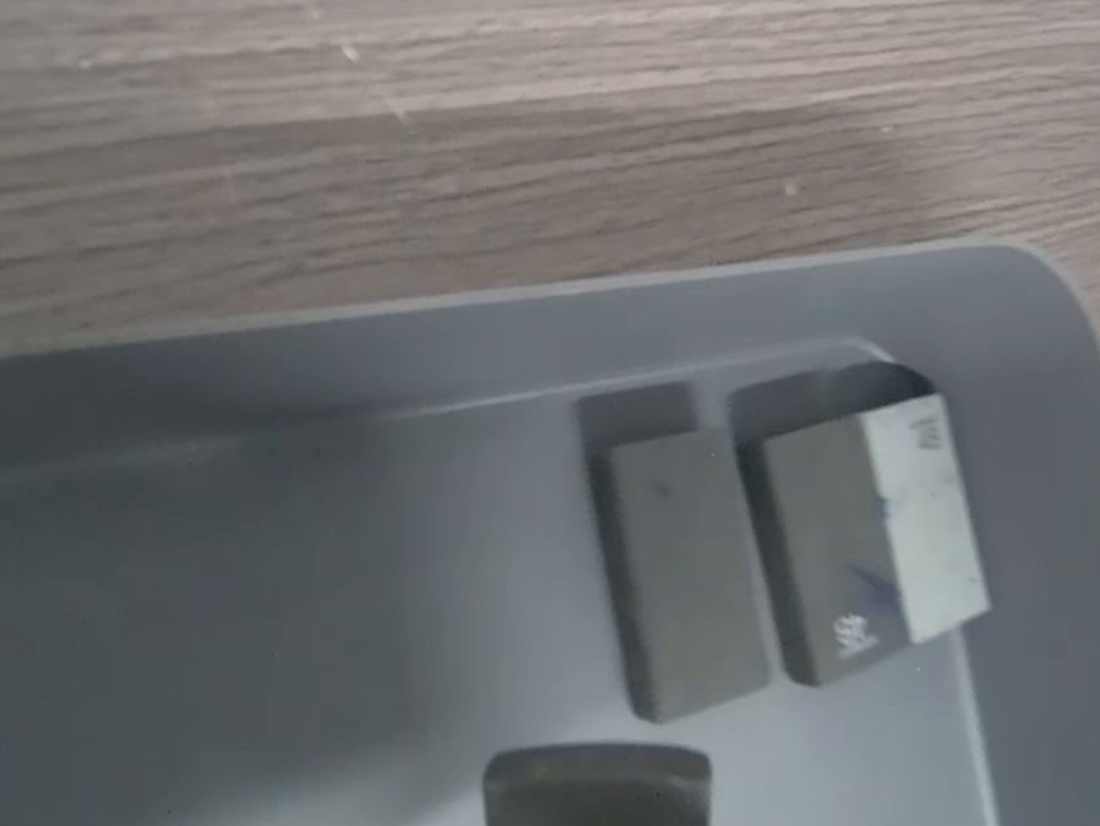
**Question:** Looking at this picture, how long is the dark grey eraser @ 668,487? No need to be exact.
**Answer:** 46 mm

